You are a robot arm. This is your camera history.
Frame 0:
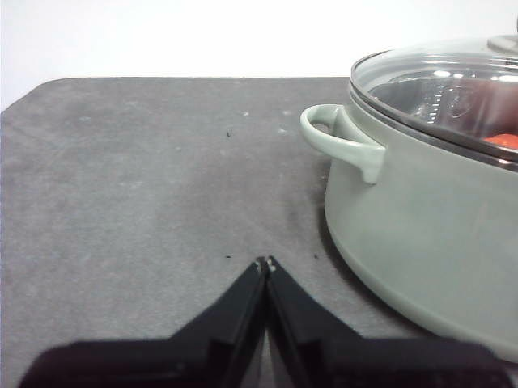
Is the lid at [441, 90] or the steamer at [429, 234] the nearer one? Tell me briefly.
The steamer is closest.
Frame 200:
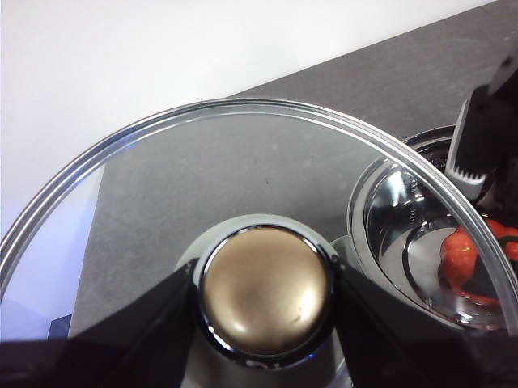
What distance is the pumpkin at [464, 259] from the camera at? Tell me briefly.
About 34.9 cm.
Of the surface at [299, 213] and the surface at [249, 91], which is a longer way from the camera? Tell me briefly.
Farther: the surface at [249, 91]
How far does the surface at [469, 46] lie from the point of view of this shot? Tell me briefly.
69.3 cm.
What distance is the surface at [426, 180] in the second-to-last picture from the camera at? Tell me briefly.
About 19.7 cm from the camera.
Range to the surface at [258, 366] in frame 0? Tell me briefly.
Depth: 11.7 cm.
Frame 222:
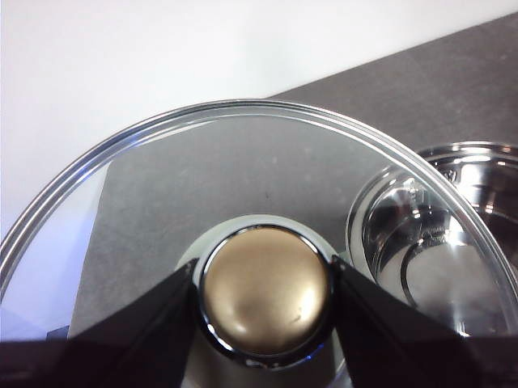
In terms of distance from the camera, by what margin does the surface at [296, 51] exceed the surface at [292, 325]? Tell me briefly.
The surface at [296, 51] is farther by 66.8 cm.
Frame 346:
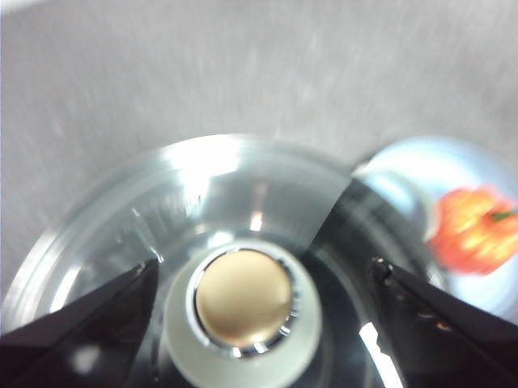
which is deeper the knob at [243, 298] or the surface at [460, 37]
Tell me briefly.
That would be the surface at [460, 37].
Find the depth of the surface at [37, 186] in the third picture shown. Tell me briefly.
It's about 88.6 cm away.
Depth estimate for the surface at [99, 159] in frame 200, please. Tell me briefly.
Roughly 15.3 cm.
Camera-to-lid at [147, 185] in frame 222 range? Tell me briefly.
I'd say 75.4 cm.
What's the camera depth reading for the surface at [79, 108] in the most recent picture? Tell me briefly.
Looks like 43.0 cm.
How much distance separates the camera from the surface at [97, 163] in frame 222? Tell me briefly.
Its depth is about 15.4 cm.
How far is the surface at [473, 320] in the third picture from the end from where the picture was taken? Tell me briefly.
Maybe 35.2 cm.
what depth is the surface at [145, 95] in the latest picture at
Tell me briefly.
Approximately 44.5 cm.
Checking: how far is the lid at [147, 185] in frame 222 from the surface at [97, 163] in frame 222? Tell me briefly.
approx 62.4 cm
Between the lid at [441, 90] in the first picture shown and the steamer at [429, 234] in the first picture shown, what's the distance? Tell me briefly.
I get 18.4 cm.
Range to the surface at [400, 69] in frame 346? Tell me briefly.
I'd estimate 48.8 cm.
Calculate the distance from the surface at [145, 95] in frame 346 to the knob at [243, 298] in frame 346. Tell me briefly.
Looks like 36.3 cm.
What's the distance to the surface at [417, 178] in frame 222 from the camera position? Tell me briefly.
Looks like 16.4 cm.
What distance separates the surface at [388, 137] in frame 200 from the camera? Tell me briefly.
Depth: 16.4 cm.
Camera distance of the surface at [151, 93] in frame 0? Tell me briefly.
About 65.0 cm from the camera.
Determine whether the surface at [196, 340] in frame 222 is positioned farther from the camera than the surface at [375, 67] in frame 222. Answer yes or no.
No
